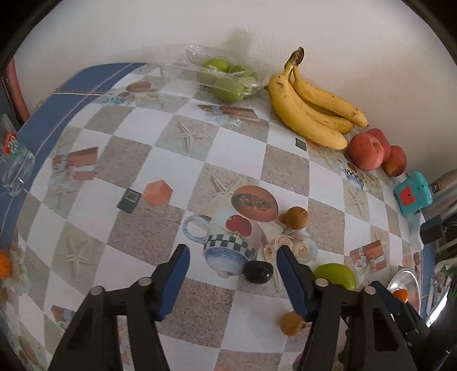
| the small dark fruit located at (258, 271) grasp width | 2.7 centimeters |
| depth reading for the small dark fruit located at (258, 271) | 13.9 centimeters |
